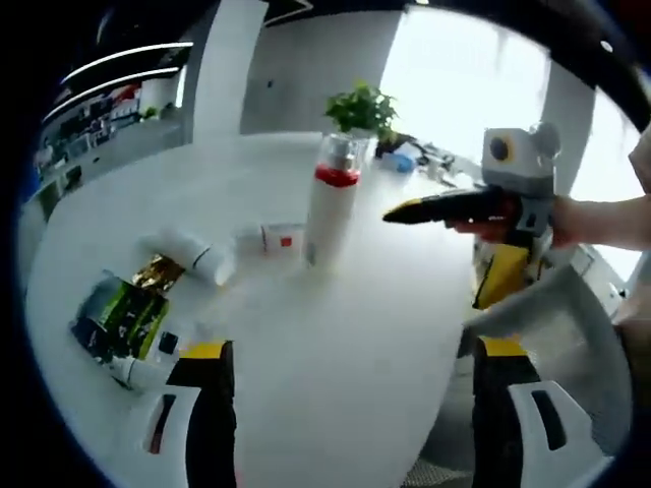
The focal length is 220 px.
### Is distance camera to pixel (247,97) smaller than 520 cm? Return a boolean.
true

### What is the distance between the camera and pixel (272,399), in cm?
It's 13.7 cm away.

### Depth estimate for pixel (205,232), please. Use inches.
11.0 in from the camera.

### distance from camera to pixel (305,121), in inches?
About 94.8 in.

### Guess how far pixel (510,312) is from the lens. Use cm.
19.3 cm, roughly.

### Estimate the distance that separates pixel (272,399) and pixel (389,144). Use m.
approx 1.043 m

